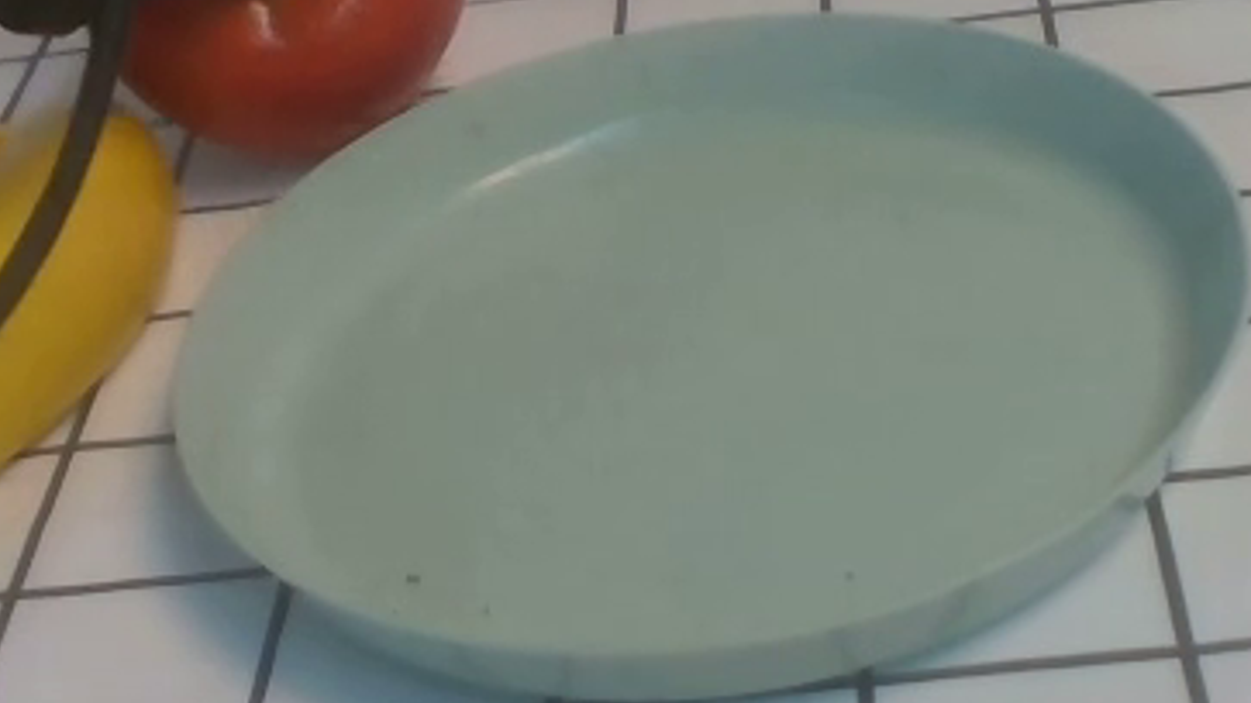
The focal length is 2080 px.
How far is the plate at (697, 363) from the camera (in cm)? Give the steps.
True size ≈ 19.1 cm
Edge pixels: (184, 453), (1247, 266)
Size in pixels = √((1247 − 184)² + (453 − 266)²) = 1079 px
Distance = focal length × true size / size in pixels = 2080 × 19.1 / 1079 = 36.8 cm
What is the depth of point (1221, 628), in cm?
33.1
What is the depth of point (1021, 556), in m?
0.323
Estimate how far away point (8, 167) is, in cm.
40.9
